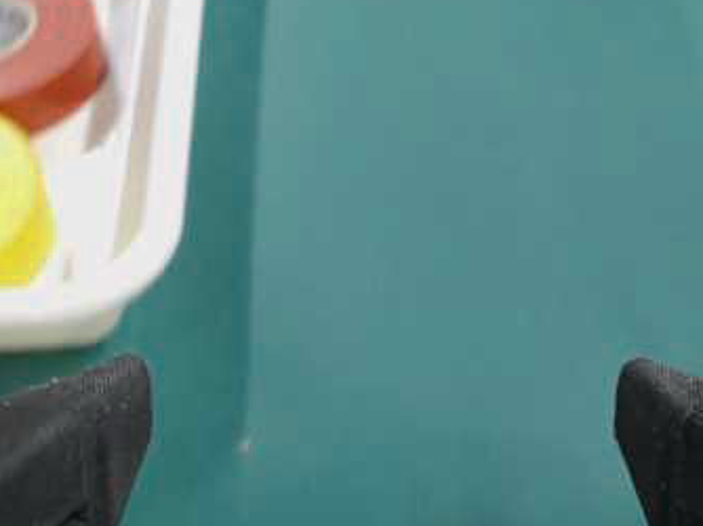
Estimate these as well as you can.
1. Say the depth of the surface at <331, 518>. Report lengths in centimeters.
31.8
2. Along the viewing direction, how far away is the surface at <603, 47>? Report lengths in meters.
0.432
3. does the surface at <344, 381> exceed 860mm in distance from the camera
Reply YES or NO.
NO
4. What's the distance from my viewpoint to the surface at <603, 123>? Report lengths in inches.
16.1
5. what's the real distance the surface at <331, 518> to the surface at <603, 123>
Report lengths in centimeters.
15.9
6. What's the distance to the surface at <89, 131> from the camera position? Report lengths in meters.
0.418
